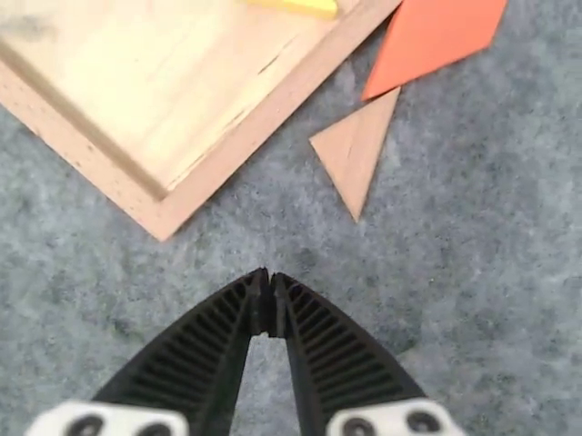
Which is at less depth: pixel (x=551, y=163) or the wood-coloured triangle at (x=359, y=150)?
=> the wood-coloured triangle at (x=359, y=150)
Range to pixel (x=422, y=257)?
=> 160 mm
What's the length of the vector from pixel (x=386, y=20) to the wood-coloured triangle at (x=359, y=150)?
=> 47 mm
How far is pixel (x=68, y=18) from me, looking through this camera?
=> 126 mm
Pixel (x=396, y=134) — depth?
=> 150 mm
Depth to pixel (x=386, y=20), please.
=> 144 mm
What's the range from the camera to pixel (x=96, y=250)?
=> 140 mm
